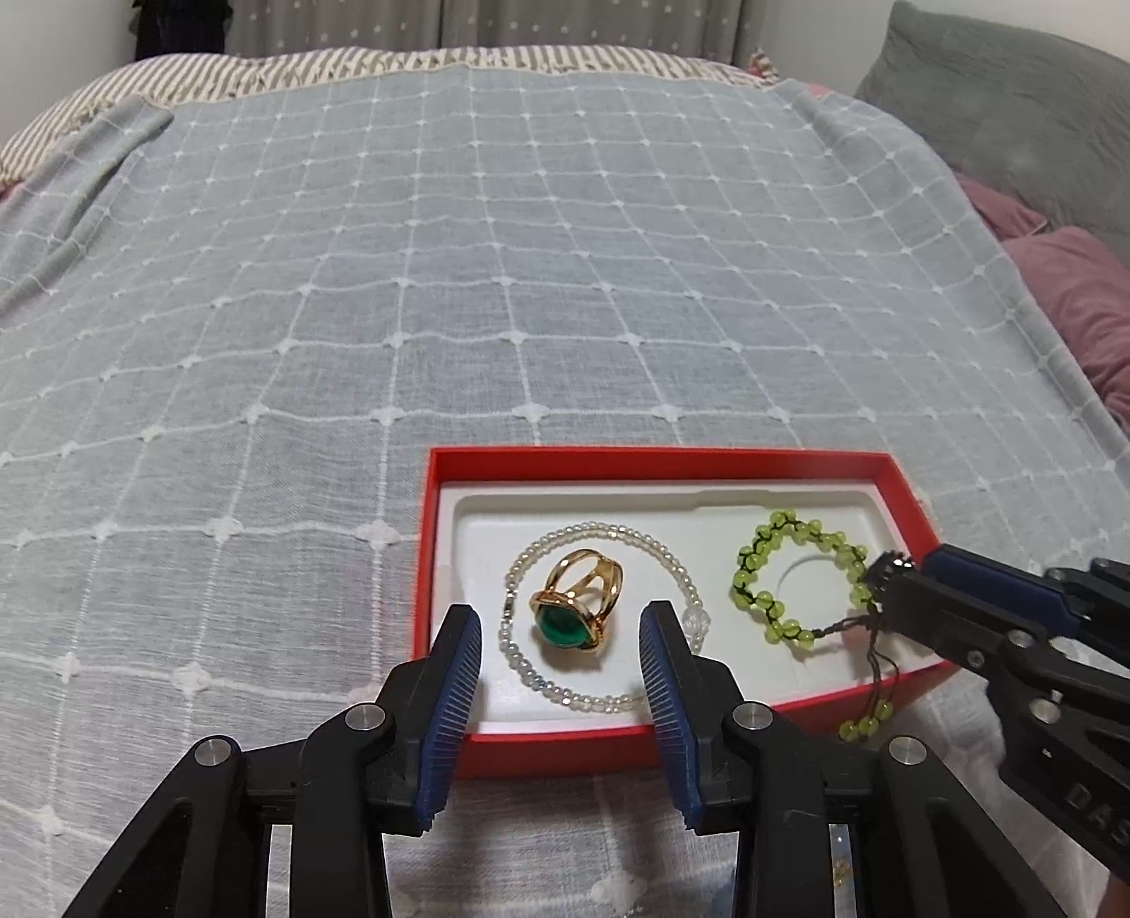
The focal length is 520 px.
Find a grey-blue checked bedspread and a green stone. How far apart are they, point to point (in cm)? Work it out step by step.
Grey-blue checked bedspread: pixel (495, 283), depth ≈ 34.1 cm
Green stone: pixel (565, 626), depth ≈ 13.2 cm
Difference across the image ≈ 18.0 cm
Depth difference = 34.1 - 13.2 = 20.9 cm
Distance = √(difference across the image² + depth difference²) = √(18.0² + 20.9²) = 27.6 cm
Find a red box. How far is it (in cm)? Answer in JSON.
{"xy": [636, 457], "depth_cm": 17.1}
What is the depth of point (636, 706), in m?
0.128
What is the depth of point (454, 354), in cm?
28.2
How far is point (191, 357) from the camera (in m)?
0.262
